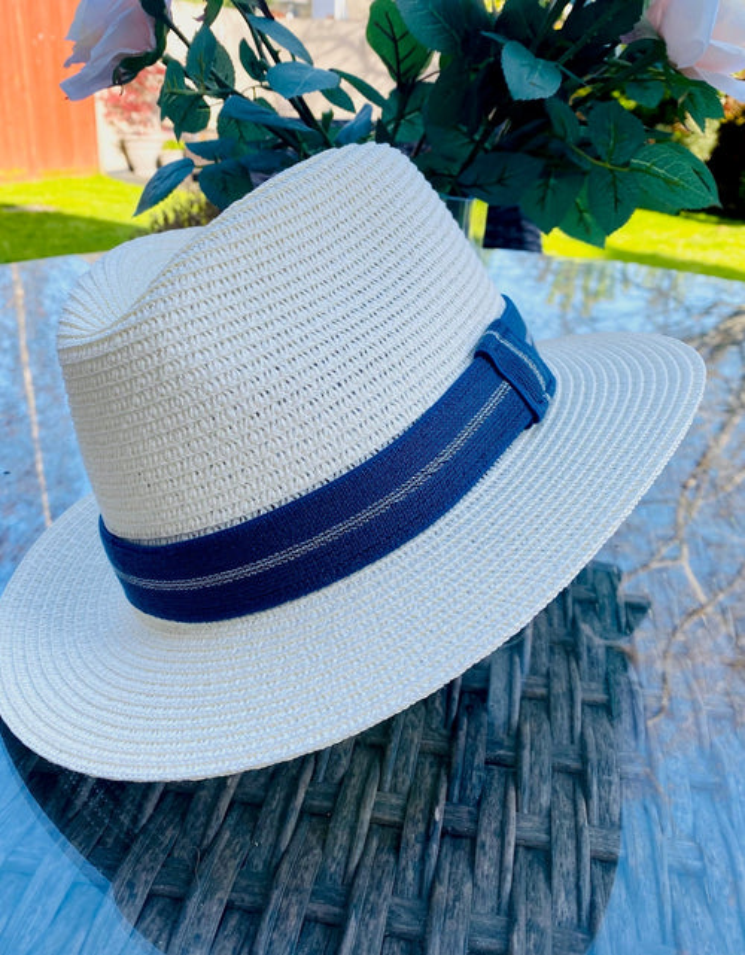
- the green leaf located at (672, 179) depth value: 67.4 cm
